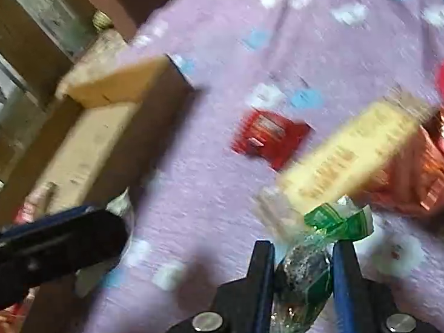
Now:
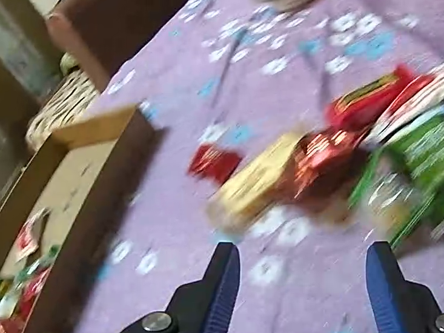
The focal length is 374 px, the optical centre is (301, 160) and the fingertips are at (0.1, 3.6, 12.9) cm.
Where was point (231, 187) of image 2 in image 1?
[298, 177]
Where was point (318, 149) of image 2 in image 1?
out of view
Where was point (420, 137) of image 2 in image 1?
out of view
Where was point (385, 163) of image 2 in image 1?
out of view
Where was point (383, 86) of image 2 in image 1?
out of view
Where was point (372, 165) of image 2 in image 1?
out of view
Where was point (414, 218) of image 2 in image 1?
out of view
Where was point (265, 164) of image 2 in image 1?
[351, 148]
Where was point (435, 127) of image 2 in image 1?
out of view
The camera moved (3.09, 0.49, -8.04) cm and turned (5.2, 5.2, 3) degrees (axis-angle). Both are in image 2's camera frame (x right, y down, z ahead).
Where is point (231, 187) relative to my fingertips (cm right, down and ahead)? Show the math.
Same point in image 1: (298, 177)
Lens distortion: small
With the camera's turn undone = (298, 177) rotated by (-5.2, -5.2, -3) degrees = (266, 212)
Parallax in x = 266 - 231 = 35 px
Pixels from centre = 266 - 301 = -35 px
Depth = (focal length * move right - pixels from centre * move ahead) / parallax = (374 * 3.09 - (-35) * (-8.04)) / 35 = (1155.66 - 281.4) / 35 = 874.26 / 35 = 25.0 cm
Right of the camera = (x - centre x) * depth / focal length = (231 - 301) * 25.0 / 374 = -4.7 cm
Down from the camera = (y - centre y) * depth / focal length = (187 - 160) * 25.0 / 374 = 1.8 cm
Offset = (right, down, depth) - fingertips = (-4.7, 1.8, 25.0) - (0.1, 3.6, 12.9) = (-4.8, -1.8, 12.1) cm
Between the fingers? no
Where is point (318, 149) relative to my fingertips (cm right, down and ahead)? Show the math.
Same point in image 1: out of view, so can't triangulate
Depth ~ 20.3 cm
Right of the camera = (x - centre x) * depth / focal length = (318 - 301) * 20.3 / 374 = 0.9 cm
Down from the camera = (y - centre y) * depth / focal length = (149 - 160) * 20.3 / 374 = -0.6 cm
Offset = (right, down, depth) - fingertips = (0.9, -0.6, 20.3) - (0.1, 3.6, 12.9) = (0.8, -4.2, 7.4) cm
Between the fingers? no
